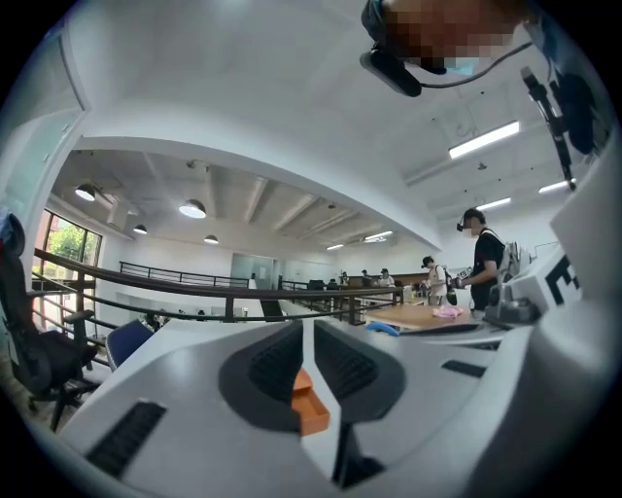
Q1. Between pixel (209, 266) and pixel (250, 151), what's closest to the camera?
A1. It's pixel (250, 151).

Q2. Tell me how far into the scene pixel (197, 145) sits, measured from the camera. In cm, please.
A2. The camera is 98 cm from pixel (197, 145).

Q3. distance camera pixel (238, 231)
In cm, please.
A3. It's about 612 cm away.

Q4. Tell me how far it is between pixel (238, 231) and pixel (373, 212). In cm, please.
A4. Roughly 575 cm.

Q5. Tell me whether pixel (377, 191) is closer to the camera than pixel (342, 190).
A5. nope

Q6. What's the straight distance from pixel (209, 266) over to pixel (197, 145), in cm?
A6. Roughly 589 cm in a straight line.

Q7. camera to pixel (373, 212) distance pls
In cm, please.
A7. 220 cm from the camera.

